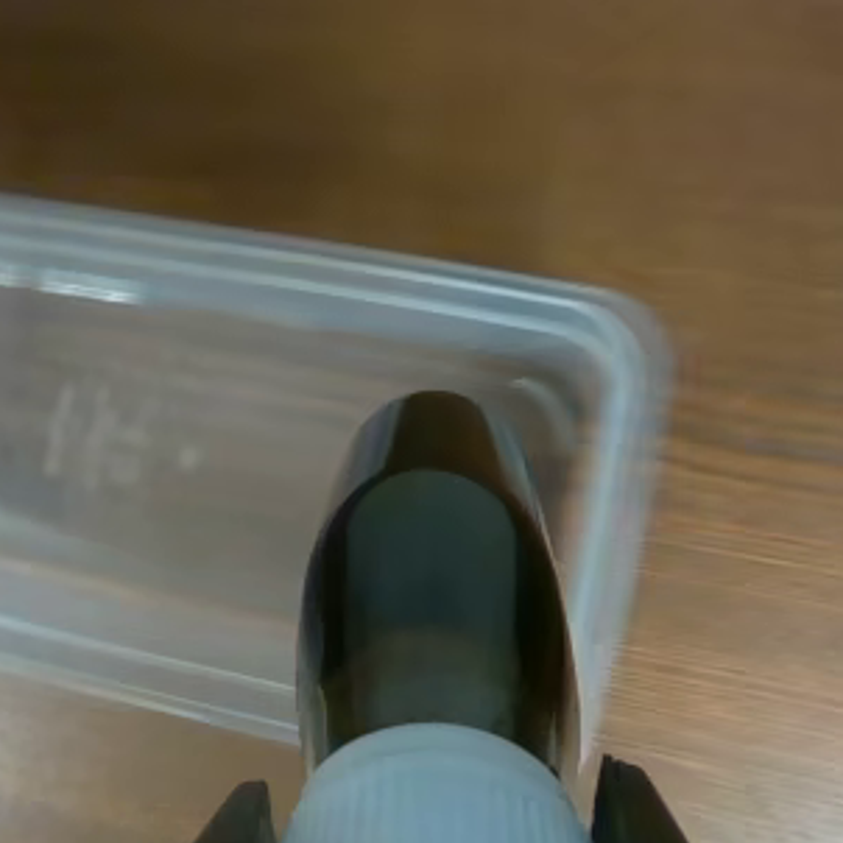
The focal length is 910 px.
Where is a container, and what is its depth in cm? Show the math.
Location: (18, 400)
Opposite edges: (87, 689), (159, 223)
Size in pixels = sqrt((159 - 87)^2 + (689 - 223)^2) = 472 px
Physical size ≈ 18.9 cm
Distance from the camera = focal length * physical size / size in pixels = 910 * 18.9 / 472 = 36.4 cm
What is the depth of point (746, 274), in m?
0.318
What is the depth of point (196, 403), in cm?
35.5
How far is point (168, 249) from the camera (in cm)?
35.7
